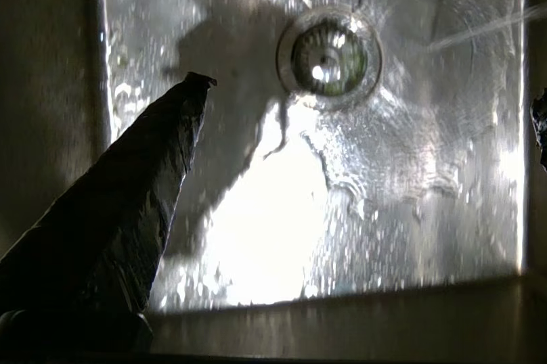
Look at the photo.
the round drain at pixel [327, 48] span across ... 11.6 cm
